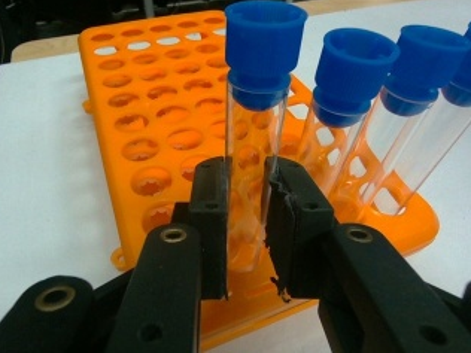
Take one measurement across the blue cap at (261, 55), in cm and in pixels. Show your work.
Actual size ~ 1.3 cm
Opposite edges: (225, 55), (297, 55)
Size in pixels = 297 - 225 = 72 px
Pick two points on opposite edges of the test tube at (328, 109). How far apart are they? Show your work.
Actual size ~ 3.4 cm
Opposite edges: (302, 163), (368, 31)
Size in pixels = sqrt((368 - 302)**2 + (163 - 31)**2) = 148 px
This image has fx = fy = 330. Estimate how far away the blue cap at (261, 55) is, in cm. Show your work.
Distance = focal length * actual size / size in pixels = 330 * 1.3 / 72 = 6.0 cm
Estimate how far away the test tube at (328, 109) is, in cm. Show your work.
Distance = focal length * actual size / size in pixels = 330 * 3.4 / 148 = 7.6 cm
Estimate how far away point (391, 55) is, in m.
0.069
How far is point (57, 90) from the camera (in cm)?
28.2
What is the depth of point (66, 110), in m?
0.260
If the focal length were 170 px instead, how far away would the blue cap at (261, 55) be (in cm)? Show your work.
Distance = focal length * actual size / size in pixels = 170 * 1.3 / 72 = 3.1 cm
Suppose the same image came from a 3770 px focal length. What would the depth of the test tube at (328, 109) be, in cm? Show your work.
Distance = focal length * actual size / size in pixels = 3770 * 3.4 / 148 = 86.6 cm
